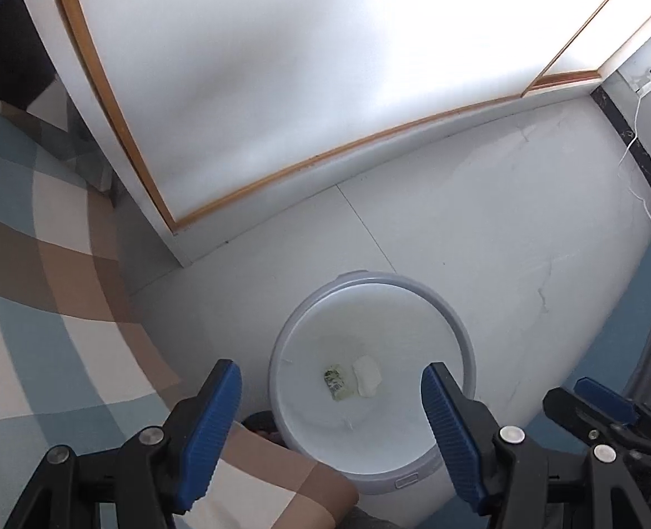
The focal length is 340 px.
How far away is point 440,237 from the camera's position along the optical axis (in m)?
0.61

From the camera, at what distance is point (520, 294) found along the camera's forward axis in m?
0.61

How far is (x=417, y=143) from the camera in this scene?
2.045 ft

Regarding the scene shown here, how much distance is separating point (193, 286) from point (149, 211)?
198 mm

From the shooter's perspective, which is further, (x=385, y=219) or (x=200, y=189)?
(x=385, y=219)

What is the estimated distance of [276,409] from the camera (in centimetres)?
27.3

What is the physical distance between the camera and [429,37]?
320 millimetres

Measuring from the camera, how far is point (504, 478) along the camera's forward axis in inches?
2.35

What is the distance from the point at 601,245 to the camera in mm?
705

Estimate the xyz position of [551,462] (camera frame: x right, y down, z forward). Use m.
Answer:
(0.056, 0.048, 0.061)

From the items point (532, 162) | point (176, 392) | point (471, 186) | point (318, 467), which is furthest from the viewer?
point (532, 162)

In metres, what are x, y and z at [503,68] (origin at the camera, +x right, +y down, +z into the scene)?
(0.315, -0.356, 0.480)

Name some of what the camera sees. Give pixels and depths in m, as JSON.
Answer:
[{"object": "wood-trimmed white panel", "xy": [330, 44], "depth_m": 0.271}, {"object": "round white trash bin", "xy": [456, 349], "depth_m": 0.320}, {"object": "small printed wrapper", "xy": [336, 383], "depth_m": 0.454}]

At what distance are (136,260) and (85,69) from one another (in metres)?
0.41

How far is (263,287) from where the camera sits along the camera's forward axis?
53.5cm

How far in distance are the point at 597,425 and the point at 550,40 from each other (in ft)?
2.16

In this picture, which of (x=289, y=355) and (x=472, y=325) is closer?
(x=289, y=355)

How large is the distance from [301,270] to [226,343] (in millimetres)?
166
